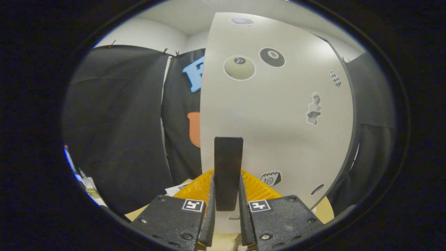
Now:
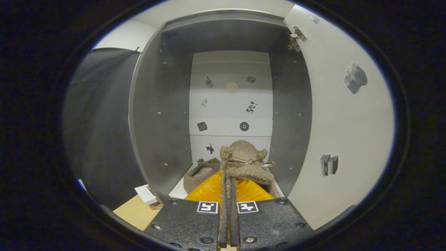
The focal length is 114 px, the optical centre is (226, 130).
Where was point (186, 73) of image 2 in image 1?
hidden
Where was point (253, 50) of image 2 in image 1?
hidden
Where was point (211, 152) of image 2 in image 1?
hidden
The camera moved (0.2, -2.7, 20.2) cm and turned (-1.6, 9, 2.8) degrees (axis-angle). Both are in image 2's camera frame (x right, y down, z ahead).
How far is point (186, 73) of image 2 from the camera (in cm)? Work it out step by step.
In image 1: hidden, so can't triangulate
Depth ≈ 38.9 cm
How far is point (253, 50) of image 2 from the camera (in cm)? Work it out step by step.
In image 1: hidden, so can't triangulate
Depth ≈ 38.0 cm
